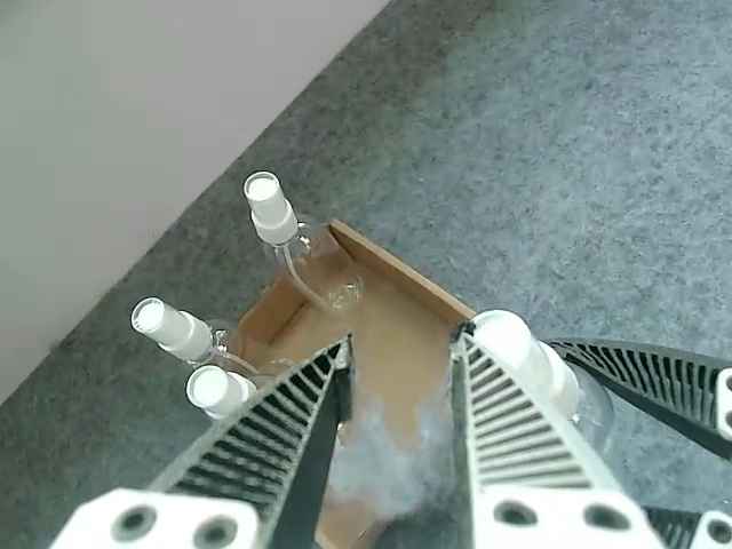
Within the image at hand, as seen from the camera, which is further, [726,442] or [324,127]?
[324,127]

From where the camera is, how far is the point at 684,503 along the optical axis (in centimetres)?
26.8

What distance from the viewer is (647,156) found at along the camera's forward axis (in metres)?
0.35

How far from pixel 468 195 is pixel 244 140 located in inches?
8.57

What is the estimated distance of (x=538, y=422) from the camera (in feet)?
0.31

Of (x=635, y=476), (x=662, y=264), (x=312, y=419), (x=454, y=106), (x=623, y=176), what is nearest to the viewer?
(x=312, y=419)

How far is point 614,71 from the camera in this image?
387 mm

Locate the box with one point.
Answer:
(399, 268)

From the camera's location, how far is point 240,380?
236 millimetres

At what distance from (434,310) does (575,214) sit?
0.380 ft

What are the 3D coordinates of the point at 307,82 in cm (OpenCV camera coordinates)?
(-5.5, -18.0, 48.7)

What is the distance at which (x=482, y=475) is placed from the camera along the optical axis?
85 millimetres

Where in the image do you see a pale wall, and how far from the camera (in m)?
[126, 126], 0.393 m

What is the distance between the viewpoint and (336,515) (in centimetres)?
31.4

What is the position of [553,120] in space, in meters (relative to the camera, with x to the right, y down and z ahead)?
(0.140, -0.115, 0.386)

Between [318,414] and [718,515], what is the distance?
108 mm

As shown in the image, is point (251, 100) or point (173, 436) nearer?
point (173, 436)

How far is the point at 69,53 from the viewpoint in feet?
1.11

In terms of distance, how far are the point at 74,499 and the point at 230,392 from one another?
0.846ft
